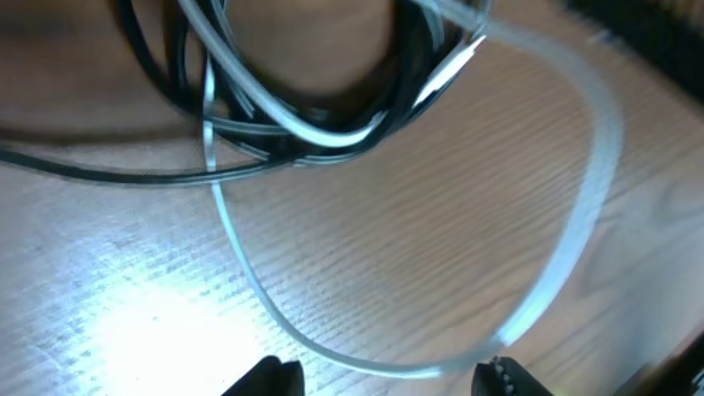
quick q: the surface at column 176, row 203 under 100 mm from the cam?
No.

Which is farther from the spot the photo was taken from, the surface at column 179, row 240 or the surface at column 629, row 382?
surface at column 629, row 382

How far off is the surface at column 34, row 354 from whoever took this picture? [mm]
156

What's the range from the camera to the surface at column 576, row 4? [mm]
155

Camera distance of the surface at column 335, row 154? [mm]
180

The surface at column 193, row 321 is how far from the camera? [mm]
179

Give an estimate of the distance between the surface at column 335, row 154 and the surface at column 34, row 354. [mm]
121

distance from the surface at column 176, row 203 to the surface at column 629, row 382? [mm]
404

